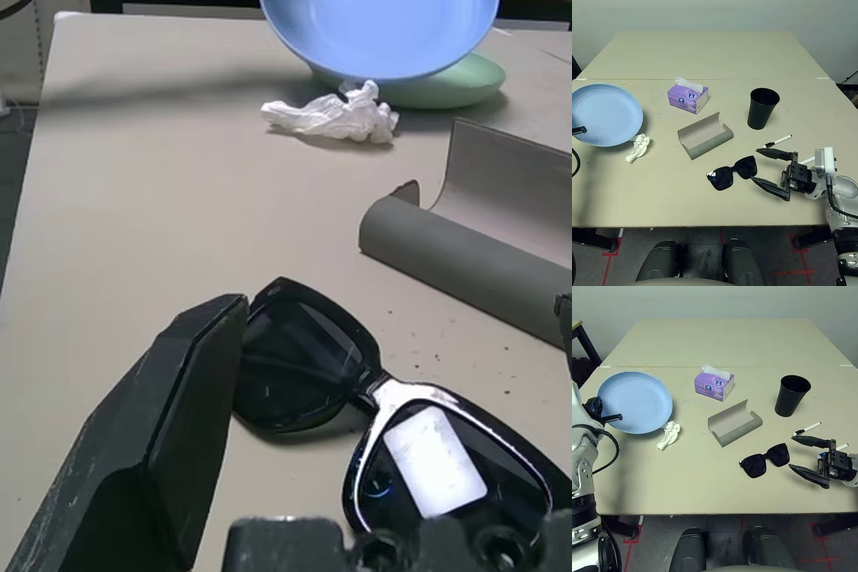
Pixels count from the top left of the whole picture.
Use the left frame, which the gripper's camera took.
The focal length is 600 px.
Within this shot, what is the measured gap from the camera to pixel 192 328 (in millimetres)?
108

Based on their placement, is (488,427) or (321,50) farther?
(321,50)

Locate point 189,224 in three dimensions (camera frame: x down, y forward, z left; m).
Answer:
(-0.031, 0.301, 0.047)

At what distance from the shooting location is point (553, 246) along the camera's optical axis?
12.12 inches

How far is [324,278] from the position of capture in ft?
0.892

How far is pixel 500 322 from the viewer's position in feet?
0.834

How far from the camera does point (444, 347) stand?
23.8 cm

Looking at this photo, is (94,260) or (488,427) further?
(94,260)

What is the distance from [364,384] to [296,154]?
0.225m

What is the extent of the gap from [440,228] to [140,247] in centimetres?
13.8

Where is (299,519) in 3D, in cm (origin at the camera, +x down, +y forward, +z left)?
(2.5, 6.5, -0.2)

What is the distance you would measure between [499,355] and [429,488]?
8.9cm

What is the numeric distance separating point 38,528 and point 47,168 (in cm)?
30.0

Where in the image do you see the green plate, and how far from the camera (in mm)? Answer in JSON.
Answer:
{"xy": [447, 81], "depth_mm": 474}

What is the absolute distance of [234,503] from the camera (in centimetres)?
17.4

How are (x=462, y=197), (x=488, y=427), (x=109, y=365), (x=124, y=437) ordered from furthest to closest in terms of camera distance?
(x=462, y=197) → (x=109, y=365) → (x=488, y=427) → (x=124, y=437)

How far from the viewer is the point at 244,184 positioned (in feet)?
1.126

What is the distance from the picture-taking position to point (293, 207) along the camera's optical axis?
32.7cm
